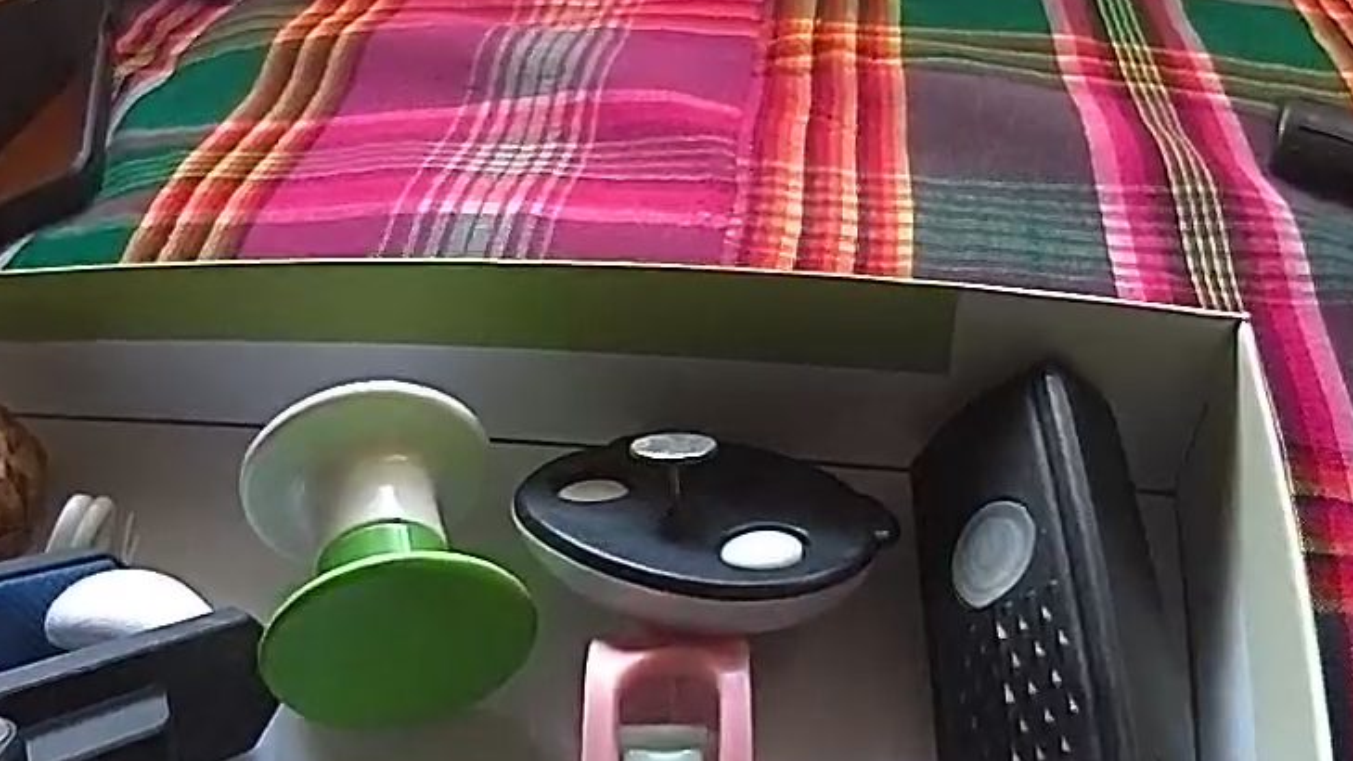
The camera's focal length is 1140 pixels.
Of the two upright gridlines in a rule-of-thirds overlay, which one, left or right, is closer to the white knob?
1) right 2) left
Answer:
2) left
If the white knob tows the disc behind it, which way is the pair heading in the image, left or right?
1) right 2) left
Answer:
2) left
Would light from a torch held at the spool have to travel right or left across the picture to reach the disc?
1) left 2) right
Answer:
2) right
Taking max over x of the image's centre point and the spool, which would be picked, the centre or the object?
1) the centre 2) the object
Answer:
1) the centre
